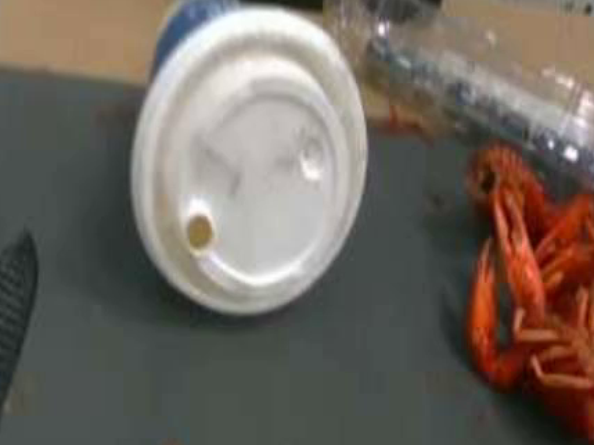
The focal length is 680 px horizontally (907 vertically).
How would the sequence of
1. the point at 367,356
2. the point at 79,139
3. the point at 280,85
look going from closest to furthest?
the point at 280,85
the point at 367,356
the point at 79,139

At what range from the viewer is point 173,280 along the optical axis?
248 millimetres

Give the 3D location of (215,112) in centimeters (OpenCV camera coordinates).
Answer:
(-2.8, -2.8, 22.8)

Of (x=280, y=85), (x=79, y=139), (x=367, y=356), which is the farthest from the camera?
(x=79, y=139)

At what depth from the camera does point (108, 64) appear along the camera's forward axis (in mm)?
400

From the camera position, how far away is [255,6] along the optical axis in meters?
0.519

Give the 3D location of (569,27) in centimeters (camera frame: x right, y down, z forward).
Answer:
(25.8, -13.9, 64.6)

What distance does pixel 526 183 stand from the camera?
12.78 inches

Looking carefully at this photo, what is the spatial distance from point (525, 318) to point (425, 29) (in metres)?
0.142

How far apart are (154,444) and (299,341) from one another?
7.0cm

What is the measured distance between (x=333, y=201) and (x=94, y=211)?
0.113 m

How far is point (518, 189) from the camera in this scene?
1.049 feet

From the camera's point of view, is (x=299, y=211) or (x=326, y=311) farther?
(x=326, y=311)

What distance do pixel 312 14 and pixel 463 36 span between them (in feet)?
0.637

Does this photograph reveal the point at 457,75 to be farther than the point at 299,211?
Yes

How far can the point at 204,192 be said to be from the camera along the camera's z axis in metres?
0.235

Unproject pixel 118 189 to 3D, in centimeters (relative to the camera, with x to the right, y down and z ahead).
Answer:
(-8.5, -1.2, 31.4)

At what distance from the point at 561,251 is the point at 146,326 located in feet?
0.628

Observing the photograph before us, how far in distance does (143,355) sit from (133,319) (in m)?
0.015

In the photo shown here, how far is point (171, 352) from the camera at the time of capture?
25.0 centimetres

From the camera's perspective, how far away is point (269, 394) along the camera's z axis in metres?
0.247

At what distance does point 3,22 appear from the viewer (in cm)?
41.3
